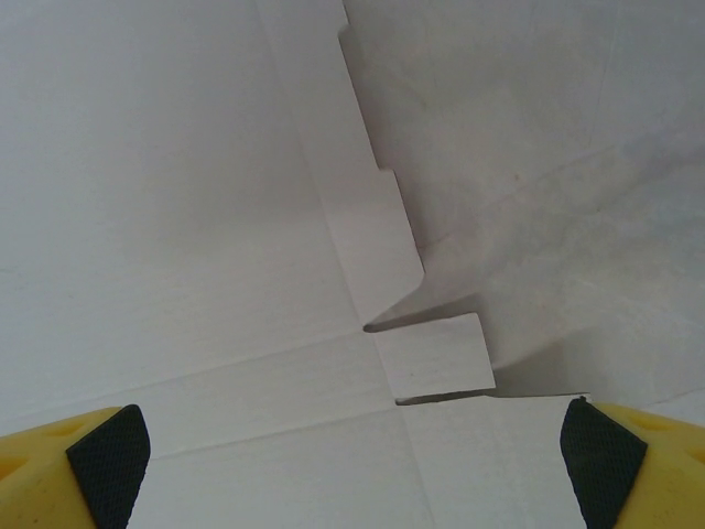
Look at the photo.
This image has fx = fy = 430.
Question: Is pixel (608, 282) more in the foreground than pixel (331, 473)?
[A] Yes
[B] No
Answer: A

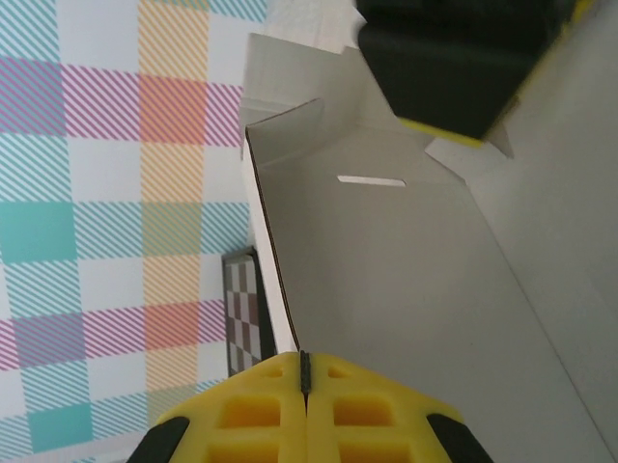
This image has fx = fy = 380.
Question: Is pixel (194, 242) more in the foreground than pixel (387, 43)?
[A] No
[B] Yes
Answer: A

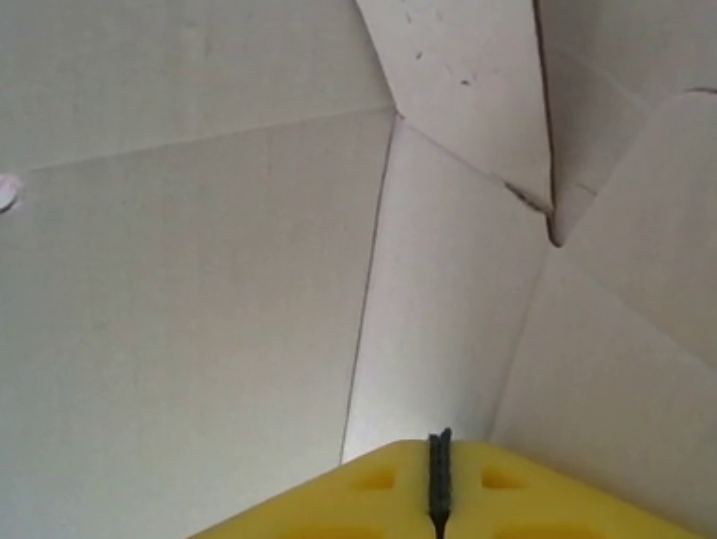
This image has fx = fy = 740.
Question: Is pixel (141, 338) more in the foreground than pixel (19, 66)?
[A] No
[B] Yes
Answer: A

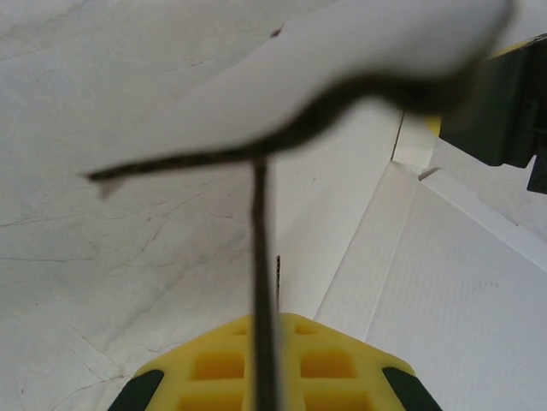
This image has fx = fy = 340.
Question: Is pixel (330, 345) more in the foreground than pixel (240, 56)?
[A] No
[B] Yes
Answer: B

